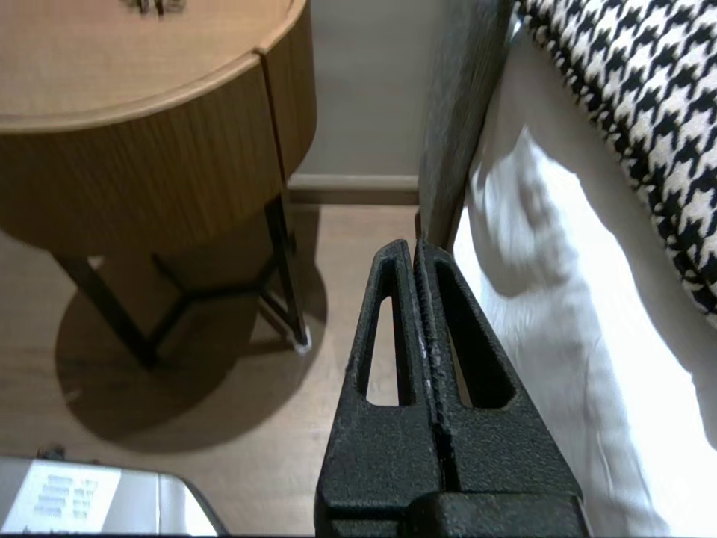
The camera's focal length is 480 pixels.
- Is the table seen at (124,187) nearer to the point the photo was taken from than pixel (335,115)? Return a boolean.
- true
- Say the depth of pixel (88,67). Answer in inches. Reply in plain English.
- Depth: 16.0 inches.
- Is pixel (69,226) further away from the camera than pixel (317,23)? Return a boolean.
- false
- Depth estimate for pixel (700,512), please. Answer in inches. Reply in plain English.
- Roughly 9.4 inches.
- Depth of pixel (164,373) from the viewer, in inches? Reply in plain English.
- About 34.6 inches from the camera.
